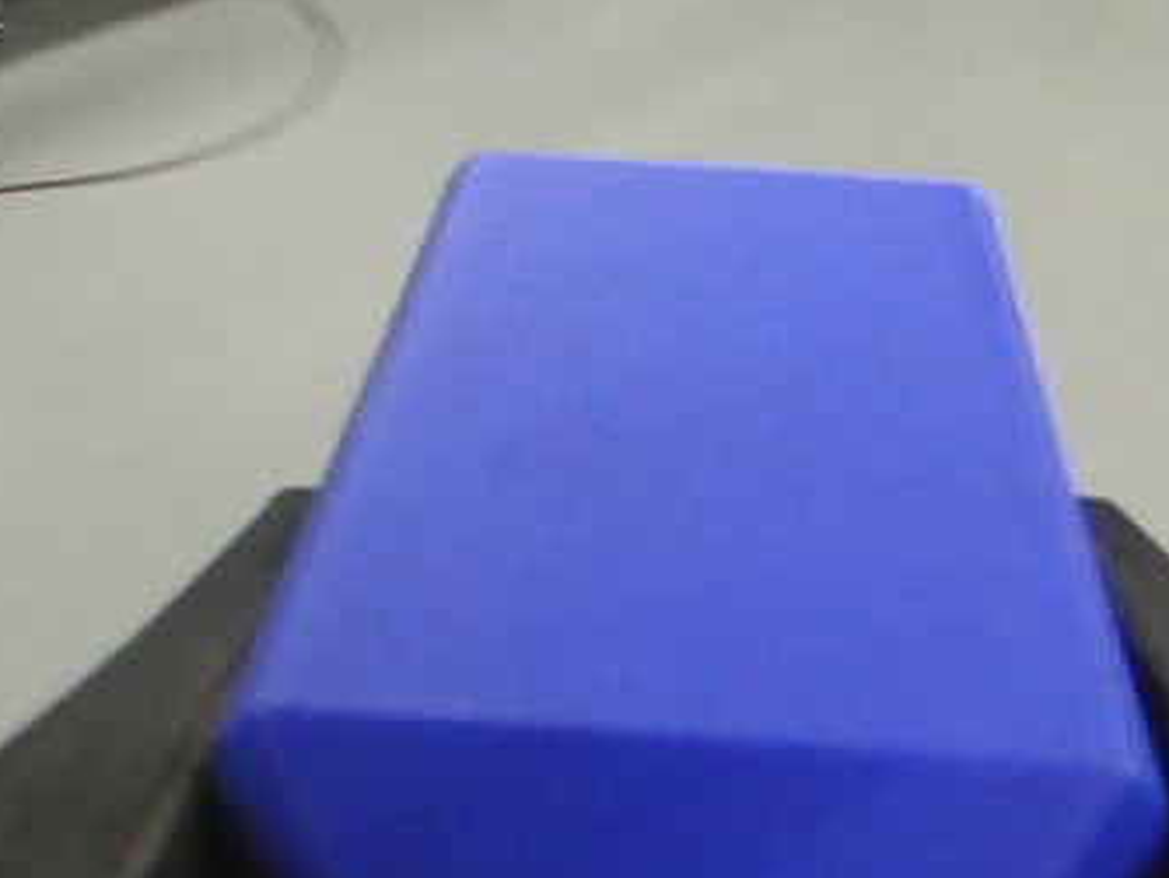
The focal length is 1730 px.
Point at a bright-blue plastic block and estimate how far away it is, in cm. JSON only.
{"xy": [684, 732], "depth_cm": 8.3}
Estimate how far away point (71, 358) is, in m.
1.623
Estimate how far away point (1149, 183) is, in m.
2.107
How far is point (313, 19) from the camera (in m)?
2.225
